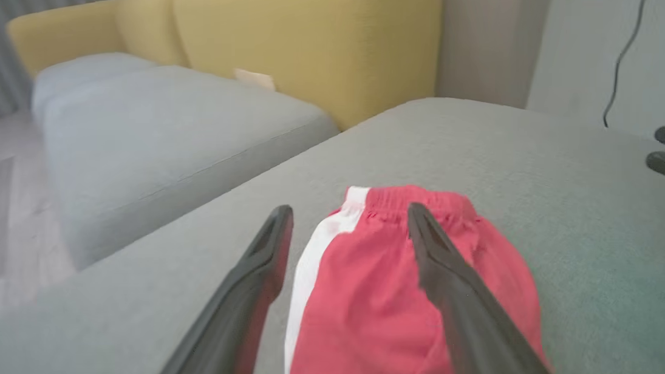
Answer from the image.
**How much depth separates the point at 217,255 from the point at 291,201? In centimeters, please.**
5.8

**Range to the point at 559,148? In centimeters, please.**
38.8

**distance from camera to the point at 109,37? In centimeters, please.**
217.1

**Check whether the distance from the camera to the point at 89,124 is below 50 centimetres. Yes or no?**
no

